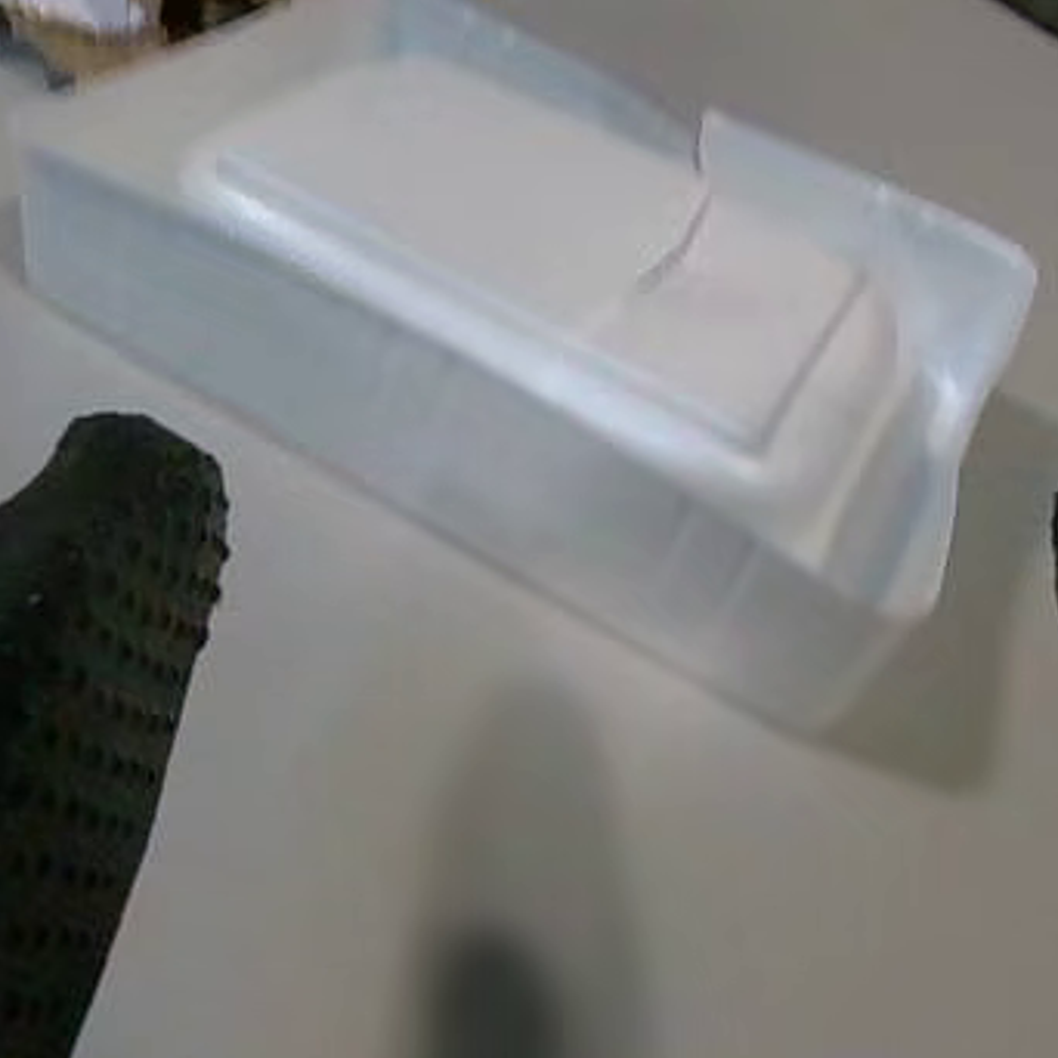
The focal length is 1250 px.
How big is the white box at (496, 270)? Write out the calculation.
Real size ≈ 15.1 cm
Edges: (127, 73), (951, 513)
Size in the image = √((951 - 127)² + (513 - 73)²) = 934 px
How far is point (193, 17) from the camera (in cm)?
26.2
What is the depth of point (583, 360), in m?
0.18
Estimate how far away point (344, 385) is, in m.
0.19
